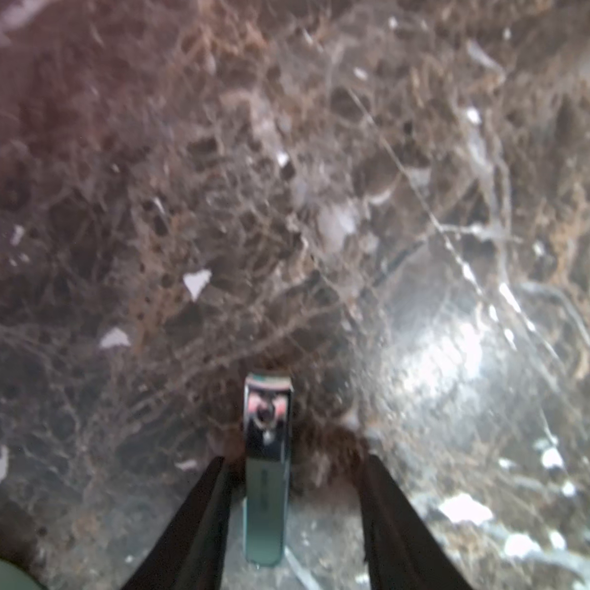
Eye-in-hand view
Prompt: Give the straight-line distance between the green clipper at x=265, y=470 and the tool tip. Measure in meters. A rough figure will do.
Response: The fingertips are 0.01 m from the green clipper at x=265, y=470.

